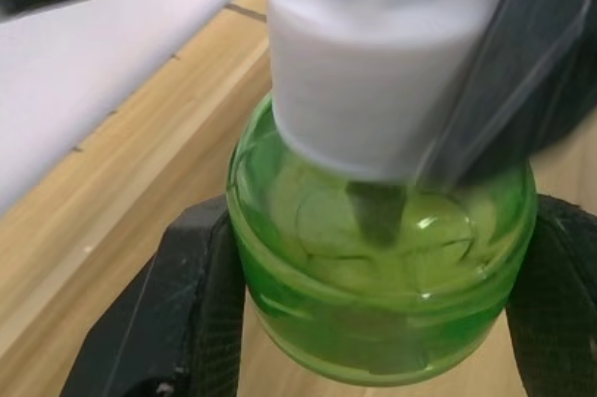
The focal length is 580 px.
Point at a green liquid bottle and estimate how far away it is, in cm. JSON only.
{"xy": [381, 266], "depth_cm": 6.8}
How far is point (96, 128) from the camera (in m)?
0.337
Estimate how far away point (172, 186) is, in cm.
30.8
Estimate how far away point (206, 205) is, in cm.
8.2
